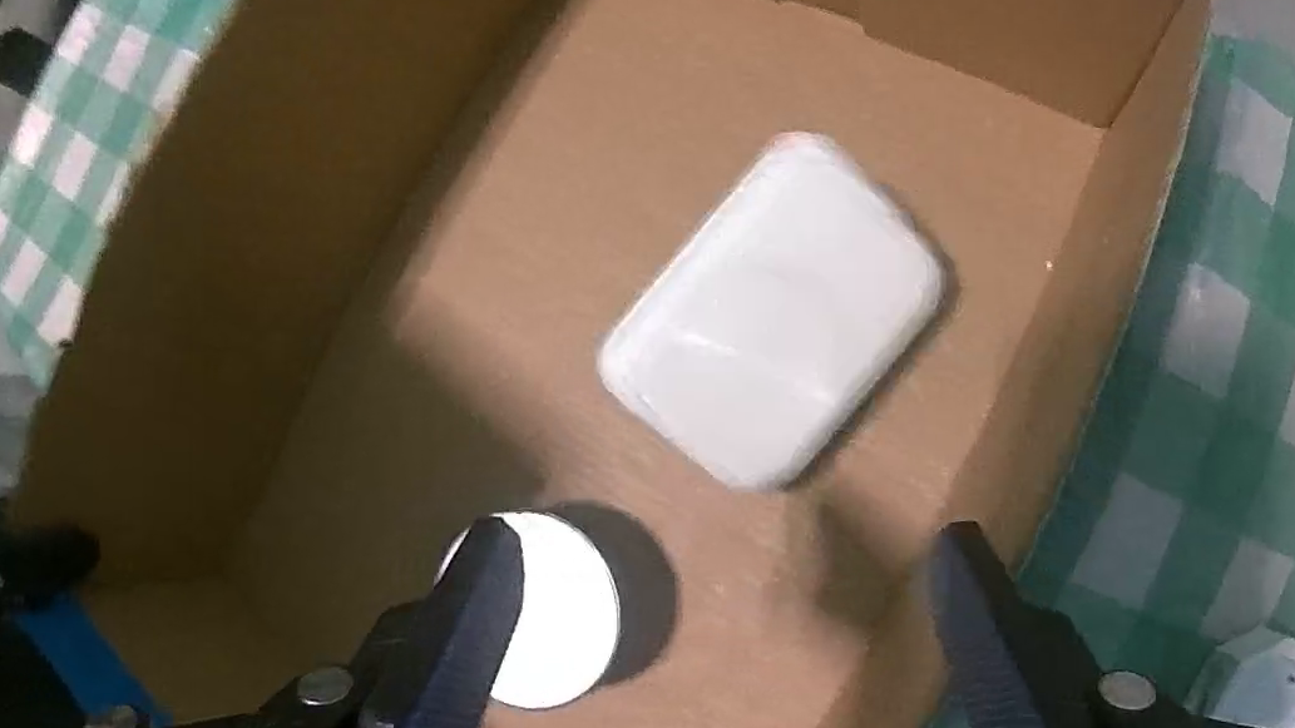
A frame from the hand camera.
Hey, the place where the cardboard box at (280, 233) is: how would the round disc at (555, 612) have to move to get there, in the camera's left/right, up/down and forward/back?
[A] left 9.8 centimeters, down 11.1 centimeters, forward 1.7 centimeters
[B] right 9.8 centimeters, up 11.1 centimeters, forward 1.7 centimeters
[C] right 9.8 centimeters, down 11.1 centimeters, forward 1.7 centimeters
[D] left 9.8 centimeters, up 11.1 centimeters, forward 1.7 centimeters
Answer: D
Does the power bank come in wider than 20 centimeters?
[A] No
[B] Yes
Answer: A
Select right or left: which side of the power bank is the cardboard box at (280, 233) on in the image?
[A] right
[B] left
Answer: B
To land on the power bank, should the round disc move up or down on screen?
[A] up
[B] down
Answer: A
